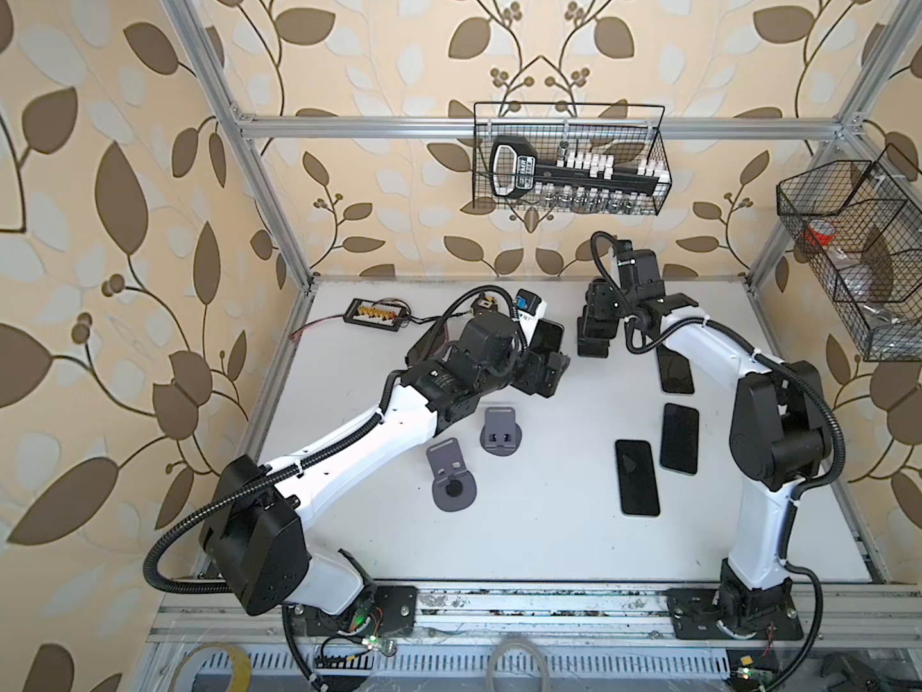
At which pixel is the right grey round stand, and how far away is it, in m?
(500, 435), 0.902 m
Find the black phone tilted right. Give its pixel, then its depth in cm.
(679, 436), 93.1 cm
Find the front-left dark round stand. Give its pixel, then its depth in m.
(453, 487), 0.876 m
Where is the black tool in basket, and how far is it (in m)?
(516, 169), 0.859 m
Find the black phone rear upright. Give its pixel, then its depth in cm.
(588, 312), 92.1 cm
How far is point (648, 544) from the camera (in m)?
0.835
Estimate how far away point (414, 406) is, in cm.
53.4
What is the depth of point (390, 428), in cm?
51.0
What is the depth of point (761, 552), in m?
0.606
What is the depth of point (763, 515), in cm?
57.8
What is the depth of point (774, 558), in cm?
61.0
